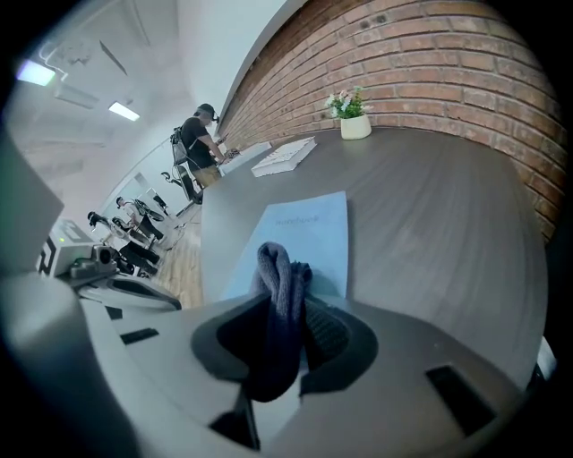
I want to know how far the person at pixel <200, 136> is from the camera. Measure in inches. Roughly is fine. 42 in
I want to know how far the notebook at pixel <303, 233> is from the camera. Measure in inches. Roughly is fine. 7 in
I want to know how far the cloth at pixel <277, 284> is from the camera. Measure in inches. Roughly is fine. 4 in
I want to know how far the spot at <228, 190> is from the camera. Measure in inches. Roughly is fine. 20 in
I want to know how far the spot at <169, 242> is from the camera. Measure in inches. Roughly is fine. 102 in
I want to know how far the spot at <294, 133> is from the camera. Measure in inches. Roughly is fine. 38 in
